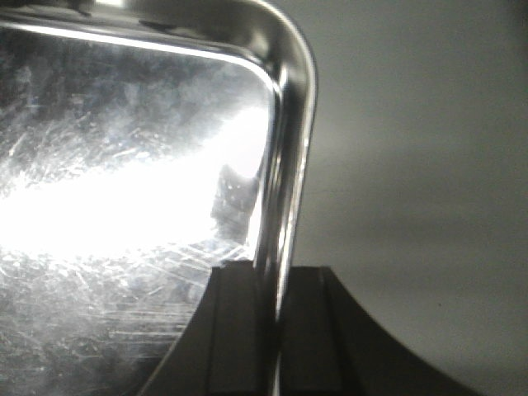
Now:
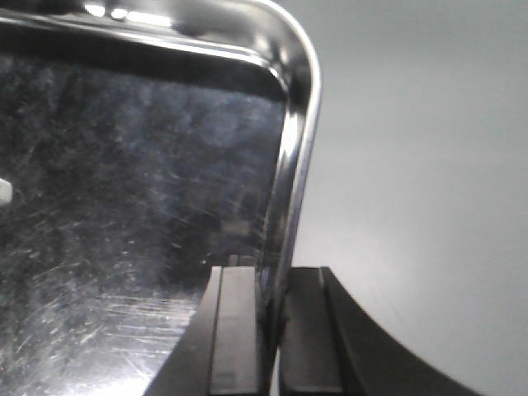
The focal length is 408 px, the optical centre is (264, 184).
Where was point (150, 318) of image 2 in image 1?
[145, 323]
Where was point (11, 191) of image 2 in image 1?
out of view
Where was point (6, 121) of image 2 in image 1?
out of view
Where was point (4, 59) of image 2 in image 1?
out of view
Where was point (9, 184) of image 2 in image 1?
out of view
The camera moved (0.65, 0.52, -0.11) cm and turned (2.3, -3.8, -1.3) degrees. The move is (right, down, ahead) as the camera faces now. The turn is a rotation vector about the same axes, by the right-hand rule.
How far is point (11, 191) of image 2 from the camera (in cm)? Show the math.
Same point in image 1: out of view, so can't triangulate
Estimated depth ≈ 14.6 cm
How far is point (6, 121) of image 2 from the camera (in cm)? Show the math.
Same point in image 1: out of view, so can't triangulate
Estimated depth ≈ 14.8 cm
